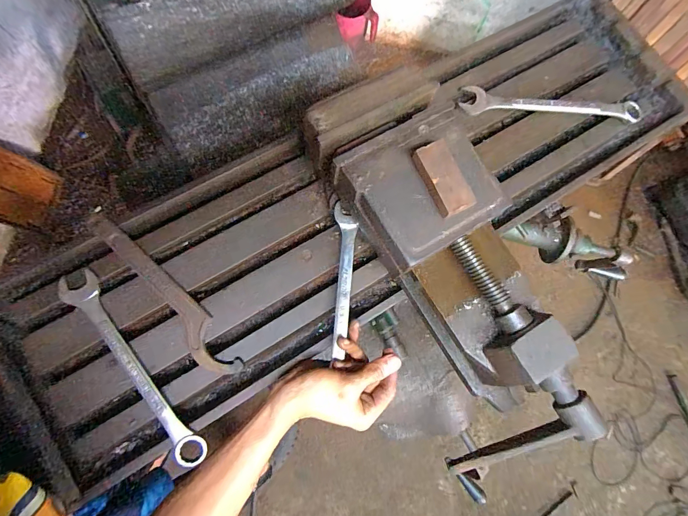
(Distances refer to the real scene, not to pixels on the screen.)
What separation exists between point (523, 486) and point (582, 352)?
21.89 inches

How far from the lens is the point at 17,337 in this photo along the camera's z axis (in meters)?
0.407

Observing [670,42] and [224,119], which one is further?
[670,42]

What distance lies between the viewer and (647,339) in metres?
1.482

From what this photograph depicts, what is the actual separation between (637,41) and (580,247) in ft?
1.176

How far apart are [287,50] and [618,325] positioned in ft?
5.268

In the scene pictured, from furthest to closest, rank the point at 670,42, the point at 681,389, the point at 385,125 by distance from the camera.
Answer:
the point at 681,389 > the point at 670,42 > the point at 385,125

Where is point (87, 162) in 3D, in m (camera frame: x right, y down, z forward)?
(-0.965, -0.361, 1.373)

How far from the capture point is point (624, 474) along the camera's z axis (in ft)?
4.427

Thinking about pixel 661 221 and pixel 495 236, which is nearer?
pixel 495 236

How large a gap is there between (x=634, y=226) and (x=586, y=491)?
3.579 feet

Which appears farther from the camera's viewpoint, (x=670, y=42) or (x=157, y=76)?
(x=670, y=42)

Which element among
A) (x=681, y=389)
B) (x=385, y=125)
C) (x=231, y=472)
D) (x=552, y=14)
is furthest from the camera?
(x=681, y=389)

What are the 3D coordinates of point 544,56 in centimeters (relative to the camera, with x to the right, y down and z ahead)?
(31.7, -31.9, 57.6)

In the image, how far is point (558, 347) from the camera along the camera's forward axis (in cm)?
34.6

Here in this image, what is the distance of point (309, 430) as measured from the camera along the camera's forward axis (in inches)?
54.03

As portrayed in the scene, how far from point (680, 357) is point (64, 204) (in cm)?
248.2

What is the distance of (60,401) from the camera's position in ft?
1.287

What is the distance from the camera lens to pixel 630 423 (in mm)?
1405

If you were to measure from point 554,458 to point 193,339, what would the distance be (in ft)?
4.774

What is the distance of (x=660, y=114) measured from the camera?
0.574m

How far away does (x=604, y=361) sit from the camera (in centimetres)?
143.5

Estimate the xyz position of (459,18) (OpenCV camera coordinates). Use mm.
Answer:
(459, -951, 1449)
